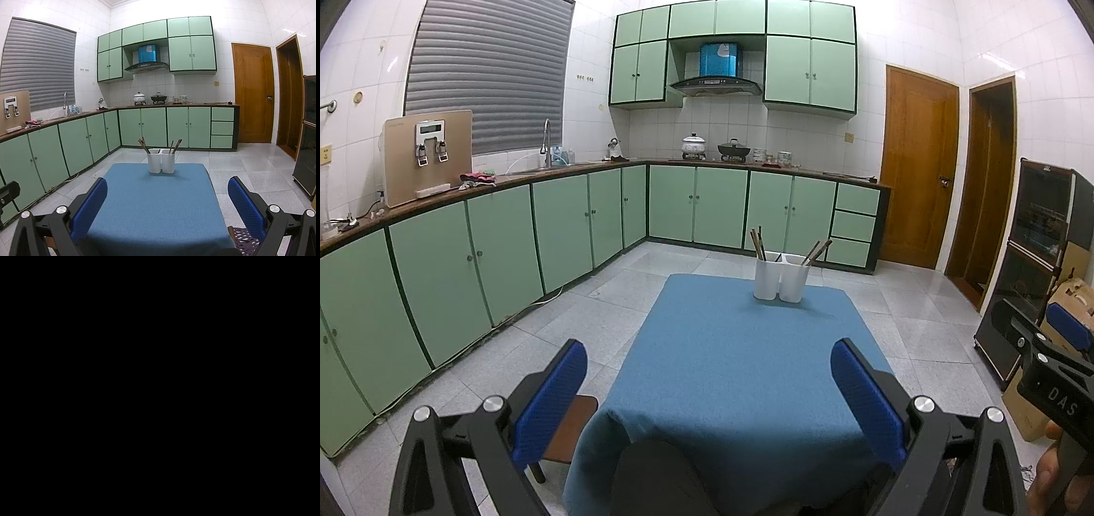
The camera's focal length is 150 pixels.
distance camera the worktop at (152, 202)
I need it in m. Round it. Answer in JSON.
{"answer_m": 0.6}

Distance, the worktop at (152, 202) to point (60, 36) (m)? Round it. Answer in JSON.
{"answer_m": 2.8}

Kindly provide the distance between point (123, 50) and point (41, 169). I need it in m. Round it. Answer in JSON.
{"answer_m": 2.5}

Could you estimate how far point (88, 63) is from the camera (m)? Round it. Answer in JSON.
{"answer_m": 2.5}

